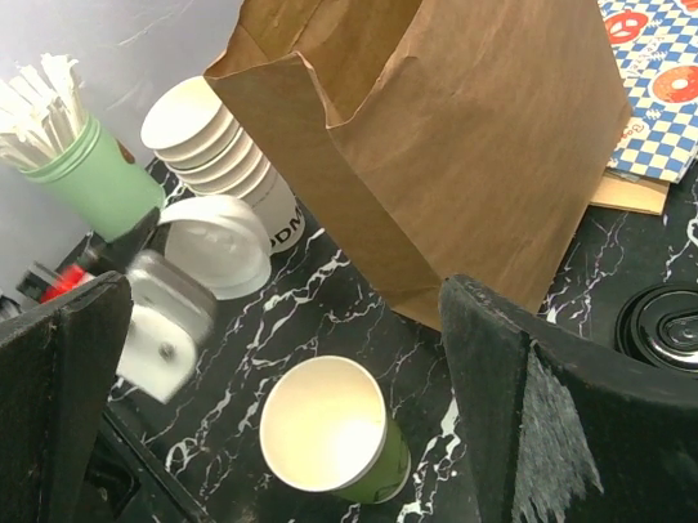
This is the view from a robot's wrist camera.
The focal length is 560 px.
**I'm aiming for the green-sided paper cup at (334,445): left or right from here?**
Right for the green-sided paper cup at (334,445).

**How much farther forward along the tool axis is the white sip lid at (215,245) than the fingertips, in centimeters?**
16.0 cm or so.

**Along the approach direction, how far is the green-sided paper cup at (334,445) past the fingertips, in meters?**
0.035 m from the fingertips.

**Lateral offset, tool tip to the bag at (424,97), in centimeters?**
Something like 6.1 cm right.

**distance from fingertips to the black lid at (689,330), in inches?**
14.2 in away.

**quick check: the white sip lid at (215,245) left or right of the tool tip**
Left, I think.

